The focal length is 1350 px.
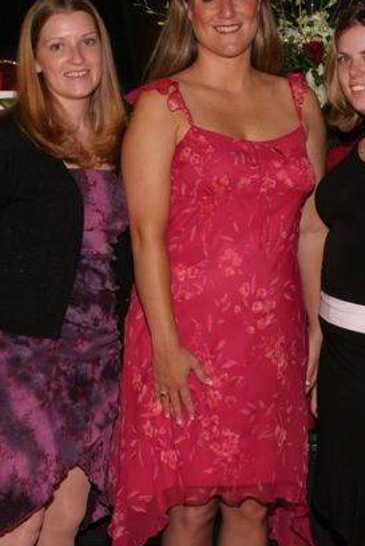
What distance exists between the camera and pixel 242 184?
2.70 meters

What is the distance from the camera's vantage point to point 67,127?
2.74 m

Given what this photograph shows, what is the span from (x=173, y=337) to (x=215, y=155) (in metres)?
0.37

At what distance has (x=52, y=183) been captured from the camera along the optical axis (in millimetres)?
2693

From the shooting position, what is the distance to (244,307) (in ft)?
8.92

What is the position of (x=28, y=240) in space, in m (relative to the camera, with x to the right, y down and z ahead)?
(-0.31, -0.06, 2.69)

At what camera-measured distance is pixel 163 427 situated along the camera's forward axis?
9.01 ft

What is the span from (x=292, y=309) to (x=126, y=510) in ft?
1.77

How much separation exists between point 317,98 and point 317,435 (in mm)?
745

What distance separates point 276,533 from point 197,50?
3.58 ft

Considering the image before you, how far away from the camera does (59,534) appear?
2.84m

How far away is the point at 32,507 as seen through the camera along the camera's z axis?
2.71 m

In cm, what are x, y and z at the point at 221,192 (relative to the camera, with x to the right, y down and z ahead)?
(8, -16, 270)

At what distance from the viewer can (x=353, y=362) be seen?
8.99 feet

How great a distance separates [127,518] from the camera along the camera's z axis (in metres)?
2.78

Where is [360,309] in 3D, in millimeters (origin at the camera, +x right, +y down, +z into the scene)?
(359, 73, 2712)

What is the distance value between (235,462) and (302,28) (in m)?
1.05

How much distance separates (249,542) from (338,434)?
31 centimetres
